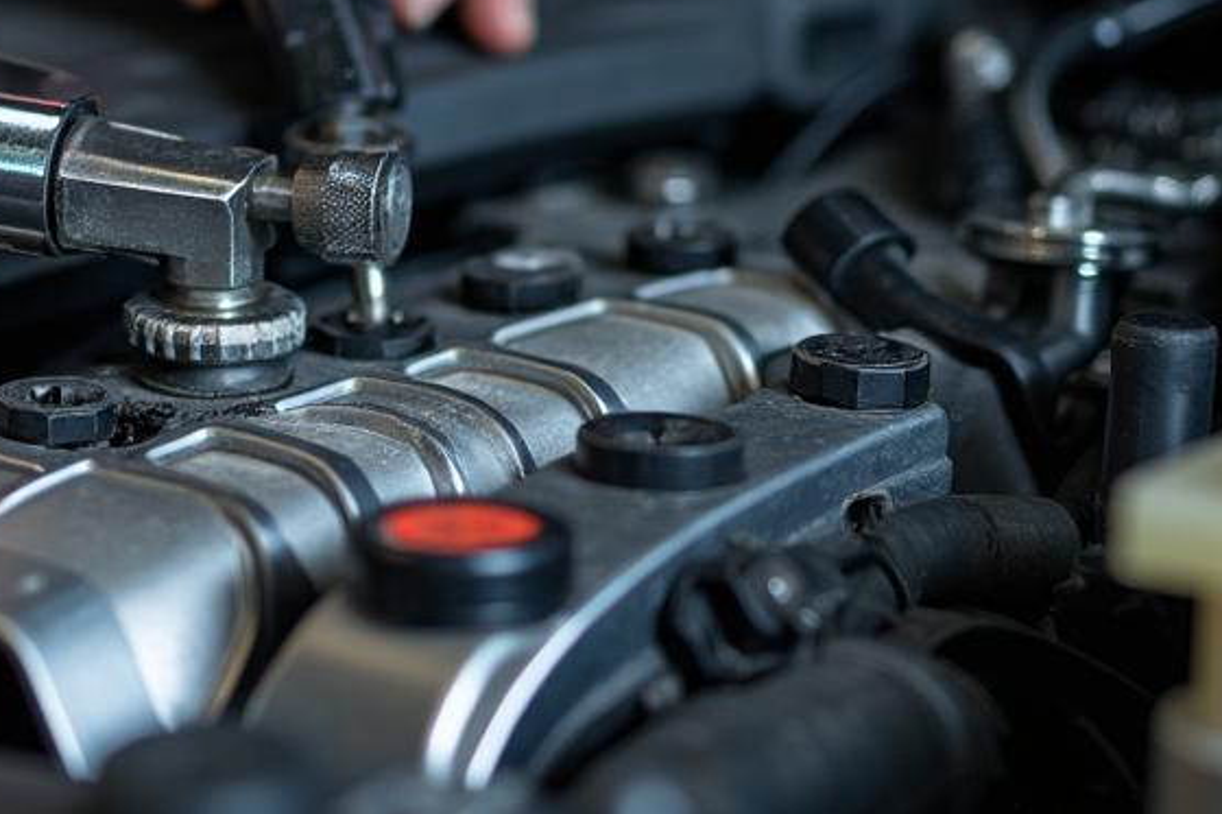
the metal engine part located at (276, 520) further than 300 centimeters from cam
no
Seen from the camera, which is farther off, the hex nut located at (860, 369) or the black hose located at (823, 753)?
Probably the hex nut.
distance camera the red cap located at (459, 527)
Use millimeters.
Somewhere near 1166 millimeters.
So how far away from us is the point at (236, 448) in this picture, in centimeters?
Its depth is about 128.7 centimeters.
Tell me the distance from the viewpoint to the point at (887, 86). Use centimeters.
175.9 centimeters from the camera.
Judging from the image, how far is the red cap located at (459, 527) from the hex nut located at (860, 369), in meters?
It comes to 0.211 meters.
